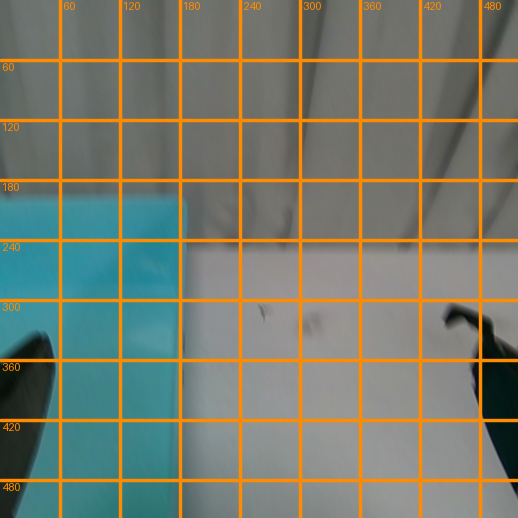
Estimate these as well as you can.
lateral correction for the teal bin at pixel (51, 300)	Left: 16.0 centimeters.
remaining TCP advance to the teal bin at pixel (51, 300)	32.8 centimeters.
